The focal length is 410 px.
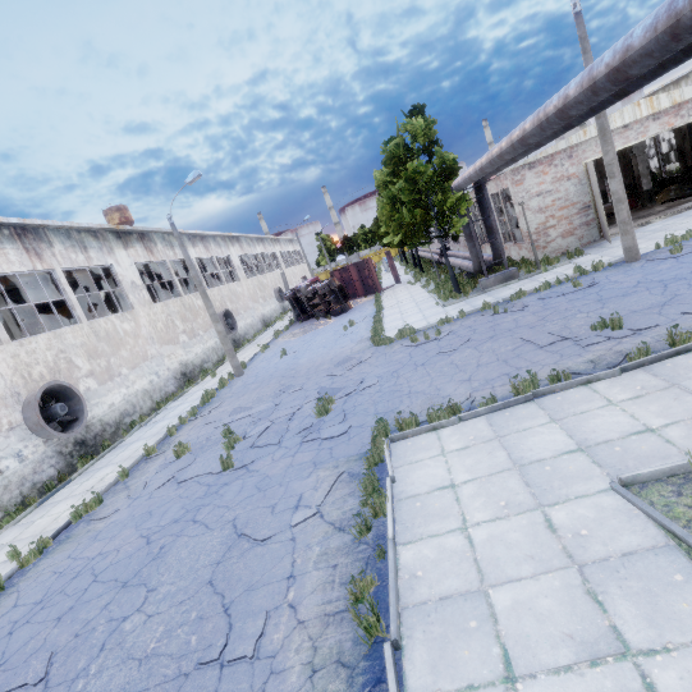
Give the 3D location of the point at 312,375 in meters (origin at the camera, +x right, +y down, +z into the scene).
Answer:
(-1.35, 1.19, 16.59)

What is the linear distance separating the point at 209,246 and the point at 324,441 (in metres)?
30.1

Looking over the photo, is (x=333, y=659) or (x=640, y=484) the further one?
(x=640, y=484)

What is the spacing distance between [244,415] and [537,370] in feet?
31.8

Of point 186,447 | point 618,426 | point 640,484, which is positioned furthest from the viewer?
point 186,447

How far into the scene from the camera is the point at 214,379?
2451 centimetres

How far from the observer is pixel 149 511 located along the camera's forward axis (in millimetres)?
9881

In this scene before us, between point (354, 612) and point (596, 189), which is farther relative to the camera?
point (596, 189)

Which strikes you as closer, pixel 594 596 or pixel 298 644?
pixel 594 596

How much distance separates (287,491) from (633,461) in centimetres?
595

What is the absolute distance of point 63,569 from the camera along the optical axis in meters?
8.65

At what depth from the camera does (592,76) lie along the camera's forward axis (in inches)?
252

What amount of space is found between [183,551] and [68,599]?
7.28 feet

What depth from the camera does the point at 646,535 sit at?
4.44 m

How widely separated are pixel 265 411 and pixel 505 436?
876 centimetres

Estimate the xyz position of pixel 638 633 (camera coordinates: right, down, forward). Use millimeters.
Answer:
(2565, 2519, 3576)

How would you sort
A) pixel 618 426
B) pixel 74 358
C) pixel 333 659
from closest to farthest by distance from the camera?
pixel 333 659 < pixel 618 426 < pixel 74 358

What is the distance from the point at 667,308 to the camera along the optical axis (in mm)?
9922

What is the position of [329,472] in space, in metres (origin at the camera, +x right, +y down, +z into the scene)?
(-0.34, 2.59, 8.39)

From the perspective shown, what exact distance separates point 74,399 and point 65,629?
11.9 meters

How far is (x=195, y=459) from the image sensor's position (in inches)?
471

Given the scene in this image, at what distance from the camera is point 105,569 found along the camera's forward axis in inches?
315

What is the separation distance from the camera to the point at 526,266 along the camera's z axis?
20.3 m
